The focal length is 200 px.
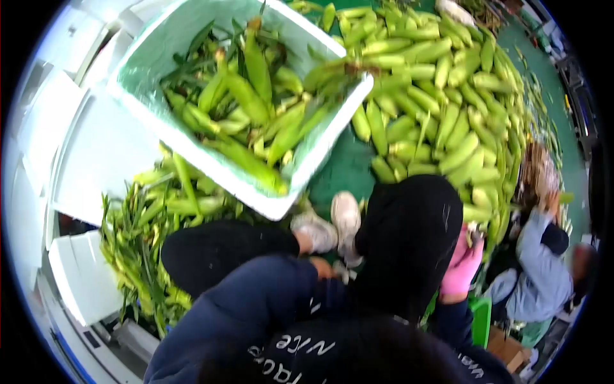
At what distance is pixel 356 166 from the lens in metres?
0.710

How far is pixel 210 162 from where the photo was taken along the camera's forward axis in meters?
0.364

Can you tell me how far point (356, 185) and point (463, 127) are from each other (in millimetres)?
464

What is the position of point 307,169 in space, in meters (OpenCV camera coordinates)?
(0.007, -0.043, 0.433)

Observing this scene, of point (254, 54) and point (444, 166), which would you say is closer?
point (254, 54)

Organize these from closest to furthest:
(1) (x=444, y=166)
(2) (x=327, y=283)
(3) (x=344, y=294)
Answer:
(3) (x=344, y=294) → (2) (x=327, y=283) → (1) (x=444, y=166)

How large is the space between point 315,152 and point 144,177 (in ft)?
1.909

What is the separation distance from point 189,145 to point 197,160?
3.7 cm

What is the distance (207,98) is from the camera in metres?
0.459

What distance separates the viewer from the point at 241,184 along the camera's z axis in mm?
394

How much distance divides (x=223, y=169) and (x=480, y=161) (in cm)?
76.0

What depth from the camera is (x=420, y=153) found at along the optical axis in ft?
1.958

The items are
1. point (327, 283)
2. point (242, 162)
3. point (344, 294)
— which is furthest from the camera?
point (242, 162)

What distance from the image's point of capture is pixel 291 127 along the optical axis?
55.0 centimetres

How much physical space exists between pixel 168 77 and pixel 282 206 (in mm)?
536

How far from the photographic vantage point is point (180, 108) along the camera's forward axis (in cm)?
44.0

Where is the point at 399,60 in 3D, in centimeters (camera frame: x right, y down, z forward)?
(35.8, -48.4, 55.8)

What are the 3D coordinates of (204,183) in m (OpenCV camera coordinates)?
(-0.335, -0.019, 0.600)

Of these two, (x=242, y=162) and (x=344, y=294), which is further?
(x=242, y=162)

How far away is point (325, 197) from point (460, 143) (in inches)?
20.92

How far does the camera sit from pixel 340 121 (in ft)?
1.441

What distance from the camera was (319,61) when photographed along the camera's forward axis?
40.5 centimetres

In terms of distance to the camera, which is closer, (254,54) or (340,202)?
(254,54)
